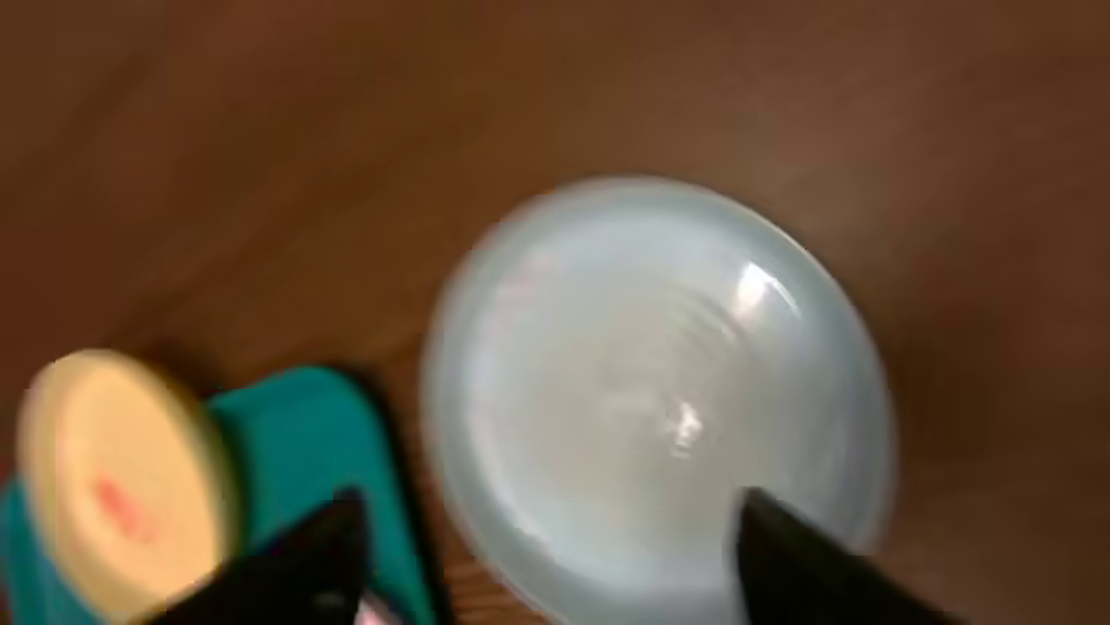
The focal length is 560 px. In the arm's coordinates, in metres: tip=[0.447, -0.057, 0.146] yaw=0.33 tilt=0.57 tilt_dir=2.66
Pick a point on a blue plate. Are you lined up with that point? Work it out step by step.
Blue plate: pixel (659, 391)
Where the gripper would land: (699, 385)
Gap right in the image: about -0.016 m
Gap up in the image: about -0.004 m
Image right, in the arm's axes = (cos(yaw), sin(yaw)) = (cos(0.33), sin(0.33)) = (0.946, 0.324)
Image up, in the arm's axes = (-sin(yaw), cos(yaw)) = (-0.324, 0.946)
Move = gap right * image right + gap up * image up = -0.016 * (0.946, 0.324) + (-0.004) * (-0.324, 0.946) = (-0.014, -0.009) m
New position = tip + move = (0.447, -0.057) + (-0.014, -0.009) = (0.433, -0.066) m
Length of the move = sqrt((-0.014)^2 + (-0.009)^2) = 0.017 m
Lined up (within 0.02 m)? 0.017 < 0.02, so yes
